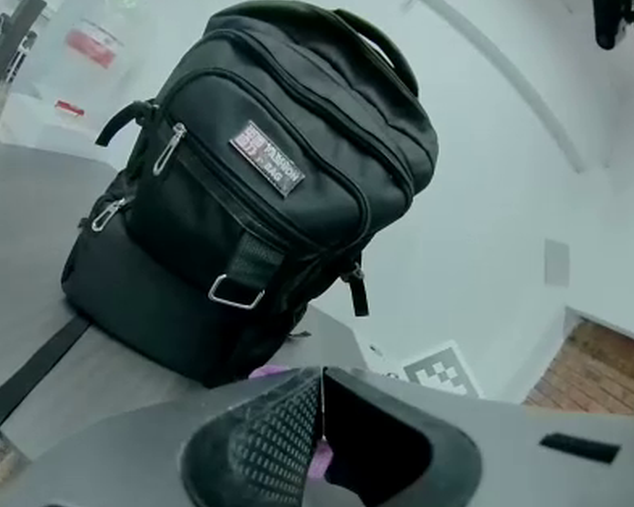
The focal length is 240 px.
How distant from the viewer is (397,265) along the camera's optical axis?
2.969 feet

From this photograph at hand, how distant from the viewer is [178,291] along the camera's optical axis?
0.248 m

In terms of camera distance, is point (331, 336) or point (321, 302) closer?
point (331, 336)

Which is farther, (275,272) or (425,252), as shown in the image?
(425,252)

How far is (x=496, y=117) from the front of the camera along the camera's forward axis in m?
0.844

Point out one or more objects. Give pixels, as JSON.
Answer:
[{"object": "backpack strap", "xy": [23, 385]}]

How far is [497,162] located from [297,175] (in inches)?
43.74

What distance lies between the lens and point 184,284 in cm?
24.7

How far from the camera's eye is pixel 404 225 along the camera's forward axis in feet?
2.902

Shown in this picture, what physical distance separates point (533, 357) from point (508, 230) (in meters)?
0.748

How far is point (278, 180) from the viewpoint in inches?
7.02

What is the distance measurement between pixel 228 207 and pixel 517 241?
1.250 meters

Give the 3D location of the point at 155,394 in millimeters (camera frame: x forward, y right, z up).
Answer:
(240, -194, -170)

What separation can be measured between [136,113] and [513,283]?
55.49 inches

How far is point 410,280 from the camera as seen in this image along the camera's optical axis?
0.919m

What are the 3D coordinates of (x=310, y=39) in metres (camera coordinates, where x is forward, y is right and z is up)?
(0.212, -0.008, 0.230)

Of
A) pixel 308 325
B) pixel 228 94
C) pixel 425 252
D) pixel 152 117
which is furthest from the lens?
pixel 425 252

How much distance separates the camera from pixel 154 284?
240mm
